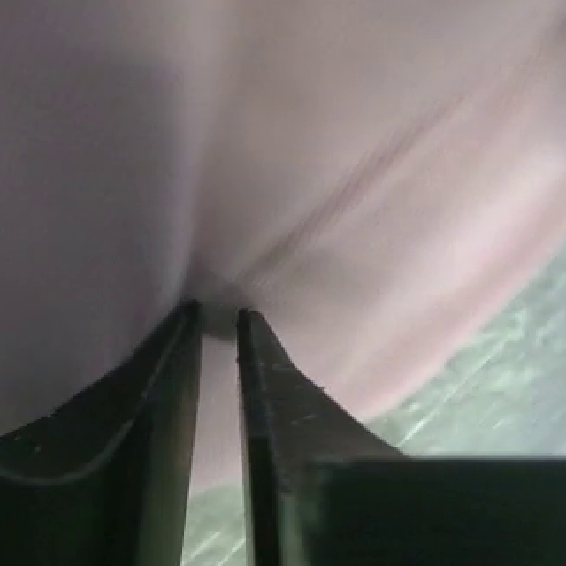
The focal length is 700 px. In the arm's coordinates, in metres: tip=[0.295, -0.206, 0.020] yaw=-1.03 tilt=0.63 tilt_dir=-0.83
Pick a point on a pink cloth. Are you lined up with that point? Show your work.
Pink cloth: at (313, 68)
Where the gripper would land if it went straight down: (215, 321)
Gap right in the picture ≈ 0.021 m
Gap up in the picture ≈ 0.054 m
Picture right, in the arm's axes = (cos(yaw), sin(yaw)) = (cos(-1.03), sin(-1.03)) = (0.515, -0.857)
Picture up, in the arm's axes = (-sin(yaw), cos(yaw)) = (0.857, 0.515)
Move = gap right × picture right + gap up × picture up = 0.021 × (0.515, -0.857) + 0.054 × (0.857, 0.515) = (0.057, 0.010) m
Goal = tip + move = (0.295, -0.206) + (0.057, 0.010) = (0.352, -0.196) m
Length of the move = √(0.057² + 0.010²) = 0.058 m
Lined up (within 0.02 m)? 0.058 ≥ 0.02, so no
